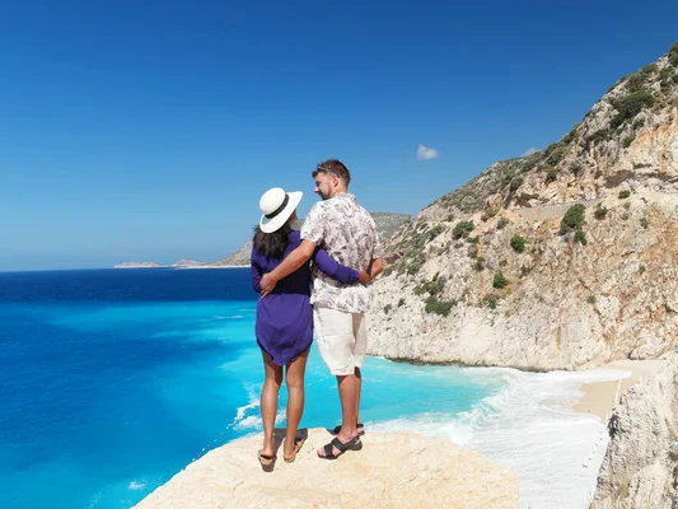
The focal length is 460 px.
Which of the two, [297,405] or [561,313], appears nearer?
[297,405]

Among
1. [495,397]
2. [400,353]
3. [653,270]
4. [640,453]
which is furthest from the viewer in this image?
[400,353]

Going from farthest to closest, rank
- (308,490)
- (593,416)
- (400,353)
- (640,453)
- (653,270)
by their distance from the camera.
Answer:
(400,353) > (653,270) > (593,416) > (640,453) > (308,490)

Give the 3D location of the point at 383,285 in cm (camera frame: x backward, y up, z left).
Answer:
(-3160, -213, -304)

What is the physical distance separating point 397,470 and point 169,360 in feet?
104

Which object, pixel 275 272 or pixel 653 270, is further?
pixel 653 270

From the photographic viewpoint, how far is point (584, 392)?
18.7 m

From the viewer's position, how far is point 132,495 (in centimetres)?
1339

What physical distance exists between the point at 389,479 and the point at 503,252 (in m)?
25.1

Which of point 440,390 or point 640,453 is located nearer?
point 640,453

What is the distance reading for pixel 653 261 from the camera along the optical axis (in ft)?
75.3

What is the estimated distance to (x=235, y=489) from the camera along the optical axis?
11.4 feet

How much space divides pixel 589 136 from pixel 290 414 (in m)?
31.3

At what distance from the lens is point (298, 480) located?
3625 millimetres

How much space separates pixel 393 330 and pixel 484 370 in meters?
6.59

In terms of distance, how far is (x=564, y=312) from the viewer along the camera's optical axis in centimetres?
2350

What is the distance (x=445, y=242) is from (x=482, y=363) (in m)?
8.65

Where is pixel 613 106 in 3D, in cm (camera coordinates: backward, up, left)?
(-2888, 927, -1720)

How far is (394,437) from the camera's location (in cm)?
427

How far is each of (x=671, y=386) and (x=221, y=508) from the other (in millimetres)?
4348

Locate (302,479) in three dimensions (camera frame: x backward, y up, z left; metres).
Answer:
(-3.64, -1.76, 0.29)

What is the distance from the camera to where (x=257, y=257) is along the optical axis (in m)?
3.74

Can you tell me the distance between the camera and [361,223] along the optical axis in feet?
12.4
